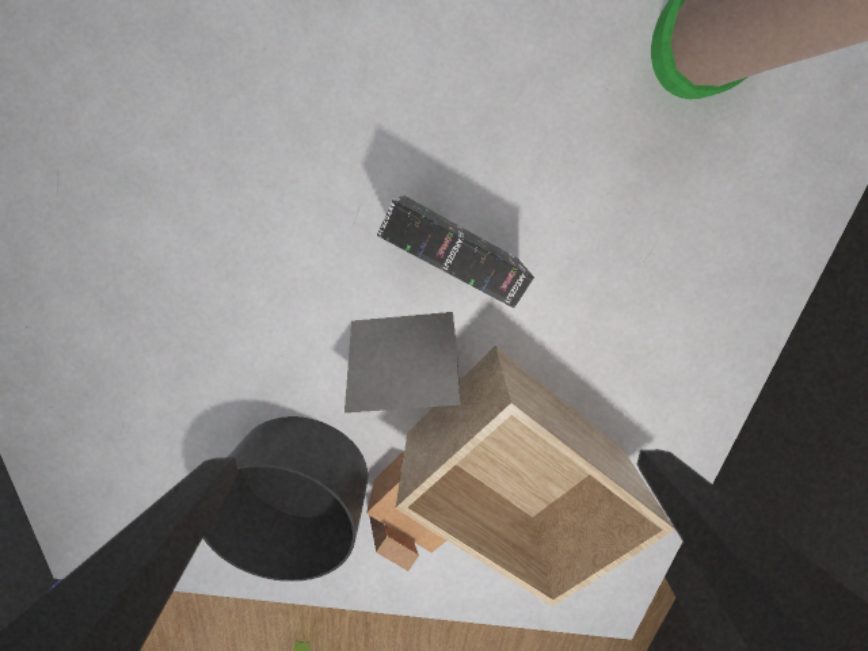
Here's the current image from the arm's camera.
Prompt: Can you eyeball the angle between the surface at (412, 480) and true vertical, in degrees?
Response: Around 1°

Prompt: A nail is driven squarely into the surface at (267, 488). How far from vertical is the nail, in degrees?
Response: Around 0°

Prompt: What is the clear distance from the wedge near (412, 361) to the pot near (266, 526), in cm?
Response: Around 8.8 cm

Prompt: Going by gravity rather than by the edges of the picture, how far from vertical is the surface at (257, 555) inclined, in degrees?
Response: Around 2°

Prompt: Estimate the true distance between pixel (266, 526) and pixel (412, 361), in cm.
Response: Around 33.8 cm

